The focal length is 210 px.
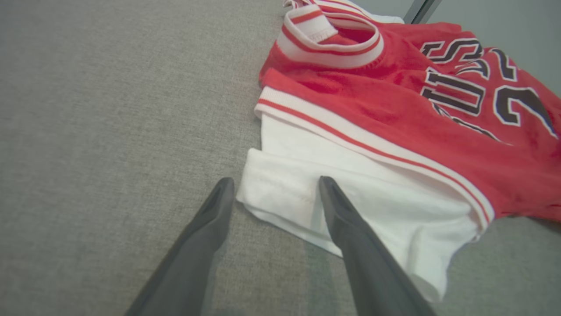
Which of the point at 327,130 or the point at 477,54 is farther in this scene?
the point at 477,54

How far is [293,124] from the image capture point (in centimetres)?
12.7

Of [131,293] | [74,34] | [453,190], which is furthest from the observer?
[74,34]

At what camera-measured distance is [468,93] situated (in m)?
0.17

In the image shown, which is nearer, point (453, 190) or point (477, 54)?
point (453, 190)

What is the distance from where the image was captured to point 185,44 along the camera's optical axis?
0.16m

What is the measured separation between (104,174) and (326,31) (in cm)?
14.6

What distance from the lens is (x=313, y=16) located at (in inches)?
4.91

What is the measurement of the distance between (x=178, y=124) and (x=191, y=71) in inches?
1.90

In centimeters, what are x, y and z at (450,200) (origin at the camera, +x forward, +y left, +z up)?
(11.5, -9.4, -1.7)

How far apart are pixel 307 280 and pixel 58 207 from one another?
115mm

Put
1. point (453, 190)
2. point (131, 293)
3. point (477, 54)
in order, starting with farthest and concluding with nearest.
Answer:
point (477, 54) → point (453, 190) → point (131, 293)

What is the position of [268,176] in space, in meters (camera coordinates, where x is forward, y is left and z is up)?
(0.108, 0.006, -0.004)

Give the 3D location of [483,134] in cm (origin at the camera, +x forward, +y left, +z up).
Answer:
(15.8, -15.6, 2.6)

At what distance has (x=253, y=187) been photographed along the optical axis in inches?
4.18

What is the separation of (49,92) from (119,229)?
0.10 m

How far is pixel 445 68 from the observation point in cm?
20.6

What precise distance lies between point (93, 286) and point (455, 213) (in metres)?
0.17

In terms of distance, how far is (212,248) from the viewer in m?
0.08

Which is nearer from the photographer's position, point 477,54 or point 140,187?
point 140,187

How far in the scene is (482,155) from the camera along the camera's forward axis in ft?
0.49

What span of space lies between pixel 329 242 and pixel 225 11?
228 mm

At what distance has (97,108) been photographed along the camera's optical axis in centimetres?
11.7
